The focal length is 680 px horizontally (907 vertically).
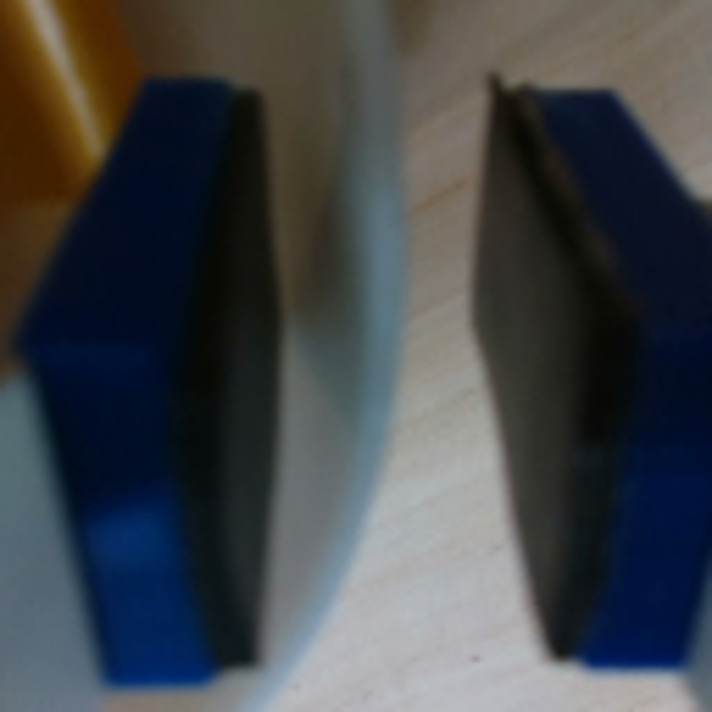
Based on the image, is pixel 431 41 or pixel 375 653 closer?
pixel 431 41

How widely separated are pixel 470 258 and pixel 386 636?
75 millimetres

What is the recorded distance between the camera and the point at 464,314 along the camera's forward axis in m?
0.114

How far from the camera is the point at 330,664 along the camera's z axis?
6.19 inches

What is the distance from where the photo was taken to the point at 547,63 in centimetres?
9.5

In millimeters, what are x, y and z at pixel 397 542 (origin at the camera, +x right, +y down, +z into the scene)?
(8, 29, 139)

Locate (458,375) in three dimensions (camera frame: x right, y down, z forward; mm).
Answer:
(18, 3, 119)

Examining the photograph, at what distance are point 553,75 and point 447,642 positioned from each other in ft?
0.325

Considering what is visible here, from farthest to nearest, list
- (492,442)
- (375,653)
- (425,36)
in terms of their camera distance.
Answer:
1. (375,653)
2. (492,442)
3. (425,36)

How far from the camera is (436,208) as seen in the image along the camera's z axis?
0.104 metres

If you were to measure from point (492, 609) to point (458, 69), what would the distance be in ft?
0.304

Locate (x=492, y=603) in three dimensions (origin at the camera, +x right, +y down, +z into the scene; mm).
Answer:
(30, 41, 151)

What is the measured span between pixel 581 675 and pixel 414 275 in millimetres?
100

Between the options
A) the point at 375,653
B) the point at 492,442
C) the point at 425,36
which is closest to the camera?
the point at 425,36

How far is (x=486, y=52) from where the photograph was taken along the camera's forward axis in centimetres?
9.4

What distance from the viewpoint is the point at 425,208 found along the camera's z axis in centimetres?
10.4

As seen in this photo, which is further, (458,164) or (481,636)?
(481,636)

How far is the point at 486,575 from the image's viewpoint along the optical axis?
0.146 metres

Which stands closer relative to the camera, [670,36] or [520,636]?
[670,36]

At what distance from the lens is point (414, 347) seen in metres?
0.116

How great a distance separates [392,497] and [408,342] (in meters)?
0.028

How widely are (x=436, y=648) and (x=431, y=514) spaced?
0.034 metres

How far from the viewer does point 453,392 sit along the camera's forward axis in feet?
0.397
